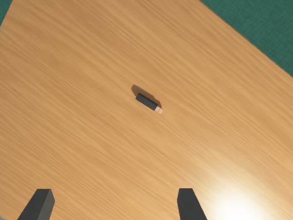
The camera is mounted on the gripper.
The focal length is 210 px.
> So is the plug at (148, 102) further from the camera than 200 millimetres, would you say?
yep
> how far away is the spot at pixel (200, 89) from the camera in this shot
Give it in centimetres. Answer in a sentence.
In camera coordinates, the spot at pixel (200, 89) has a depth of 34.6 centimetres.
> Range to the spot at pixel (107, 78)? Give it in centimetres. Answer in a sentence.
The spot at pixel (107, 78) appears at a camera distance of 35.1 centimetres.
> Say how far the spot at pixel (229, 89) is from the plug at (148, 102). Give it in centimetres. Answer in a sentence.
In the real scene, the spot at pixel (229, 89) and the plug at (148, 102) are separated by 13.3 centimetres, point to point.
